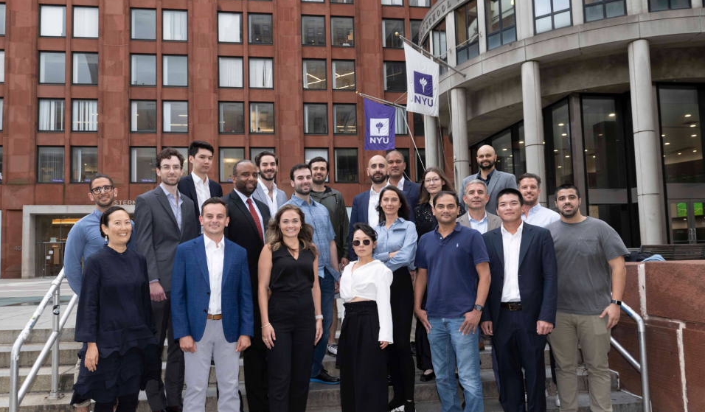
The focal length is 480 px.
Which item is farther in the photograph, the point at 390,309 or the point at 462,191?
the point at 462,191

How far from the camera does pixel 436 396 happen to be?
540 cm

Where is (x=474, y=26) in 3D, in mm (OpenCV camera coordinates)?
(5046, -7439, 20038)

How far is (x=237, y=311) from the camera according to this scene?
14.8 ft

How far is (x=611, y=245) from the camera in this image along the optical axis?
4647 mm

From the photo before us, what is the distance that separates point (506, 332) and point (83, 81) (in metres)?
32.7

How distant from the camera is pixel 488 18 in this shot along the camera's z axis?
19.4 metres

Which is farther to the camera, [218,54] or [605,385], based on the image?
[218,54]

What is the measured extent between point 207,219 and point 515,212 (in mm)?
2895

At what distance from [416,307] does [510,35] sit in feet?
54.6

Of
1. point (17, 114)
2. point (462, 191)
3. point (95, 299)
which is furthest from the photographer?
point (17, 114)

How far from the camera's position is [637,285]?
5.55 metres

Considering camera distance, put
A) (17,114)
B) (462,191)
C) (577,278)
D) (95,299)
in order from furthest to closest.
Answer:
(17,114) > (462,191) > (577,278) > (95,299)

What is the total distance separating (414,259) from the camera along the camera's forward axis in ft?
16.3

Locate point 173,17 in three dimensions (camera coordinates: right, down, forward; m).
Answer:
(-11.55, -12.19, 31.31)

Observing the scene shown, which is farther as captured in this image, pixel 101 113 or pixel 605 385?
pixel 101 113

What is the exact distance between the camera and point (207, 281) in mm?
4423

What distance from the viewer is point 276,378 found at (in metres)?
4.38

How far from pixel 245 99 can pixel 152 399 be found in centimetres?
2875

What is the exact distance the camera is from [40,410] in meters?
5.14

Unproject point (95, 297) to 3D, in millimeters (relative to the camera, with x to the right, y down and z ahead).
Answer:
(-2116, 753, 3994)

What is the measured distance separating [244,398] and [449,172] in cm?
2864

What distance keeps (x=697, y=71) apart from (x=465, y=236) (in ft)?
57.5
